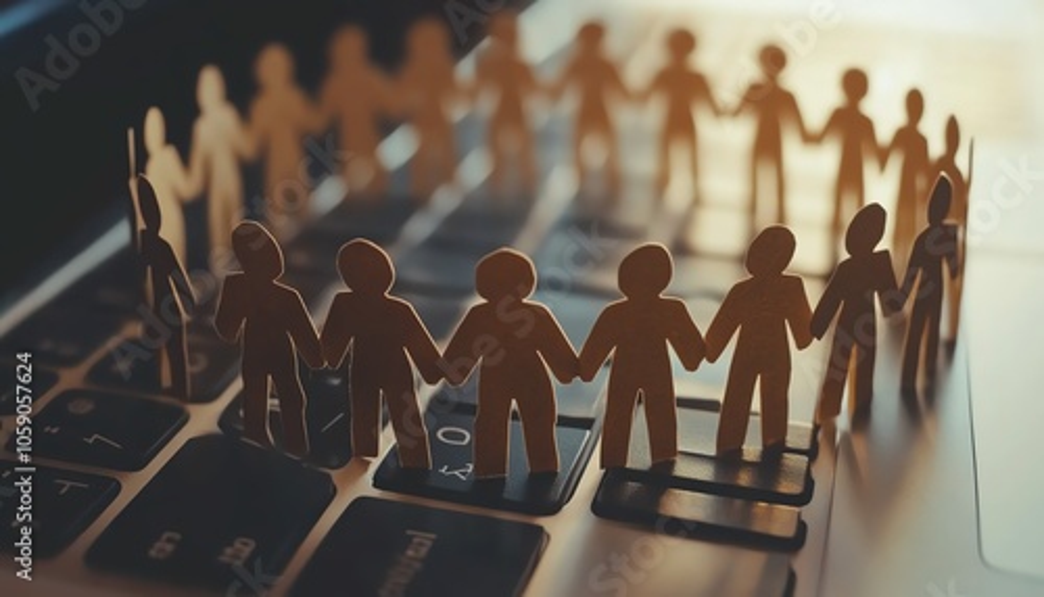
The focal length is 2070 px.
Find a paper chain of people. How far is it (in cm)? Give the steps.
Pixel: (508, 274)
Edges: (138, 243), (959, 287)
Size in the image = √((959 − 138)² + (287 − 243)²) = 822 px
Real size ≈ 7.0 cm
Depth = focal length × real size ÷ size in the image = 2070 × 7.0 ÷ 822 = 17.6 cm
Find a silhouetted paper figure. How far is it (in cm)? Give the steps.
Pixel: (268, 337)
Edges: (247, 220), (293, 454)
Size in the image = √((293 − 247)² + (454 − 220)²) = 238 px
Real size ≈ 2.0 cm
Depth = focal length × real size ÷ size in the image = 2070 × 2.0 ÷ 238 = 17.4 cm
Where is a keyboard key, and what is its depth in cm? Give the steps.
Pixel: (491, 489)
Edges: (381, 464), (581, 472)
Size in the image = √((581 − 381)² + (472 − 464)²) = 200 px
Real size ≈ 1.7 cm
Depth = focal length × real size ÷ size in the image = 2070 × 1.7 ÷ 200 = 17.6 cm
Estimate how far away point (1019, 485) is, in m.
0.175
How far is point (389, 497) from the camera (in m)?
0.171
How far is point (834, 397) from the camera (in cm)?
18.0
